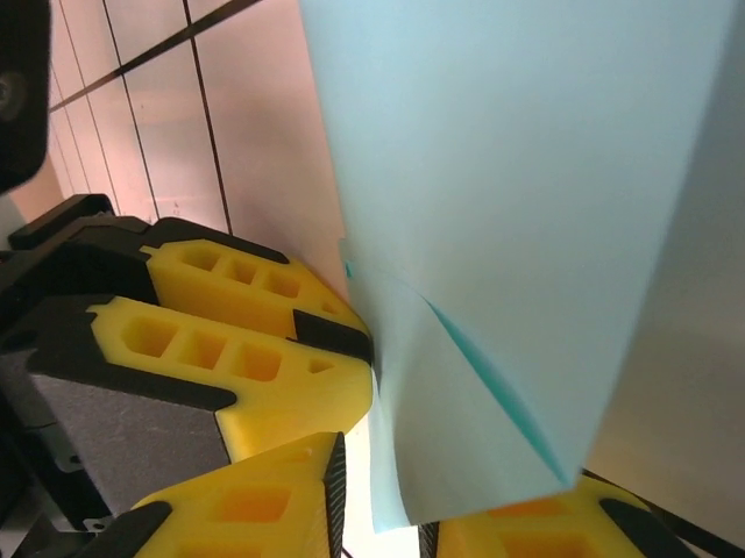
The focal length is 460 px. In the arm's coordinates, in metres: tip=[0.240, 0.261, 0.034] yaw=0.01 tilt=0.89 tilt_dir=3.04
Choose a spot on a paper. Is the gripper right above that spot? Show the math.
Paper: at (525, 174)
Where the gripper would land: (459, 406)
Error right in the picture ≈ 0.013 m
Error up in the picture ≈ 0.054 m
Picture right, in the arm's axes = (cos(yaw), sin(yaw)) = (cos(0.01), sin(0.01)) = (1.000, 0.010)
Picture up, in the arm's axes = (-sin(yaw), cos(yaw)) = (-0.010, 1.000)
Move = error right × picture right + error up × picture up = 0.013 × (1.000, 0.010) + 0.054 × (-0.010, 1.000) = (0.012, 0.054) m
Goal = tip + move = (0.240, 0.261) + (0.012, 0.054) = (0.252, 0.315) m
Distance to move = √(0.012² + 0.054²) = 0.055 m
Lined up (within 0.02 m)? 0.055 ≥ 0.02, so no
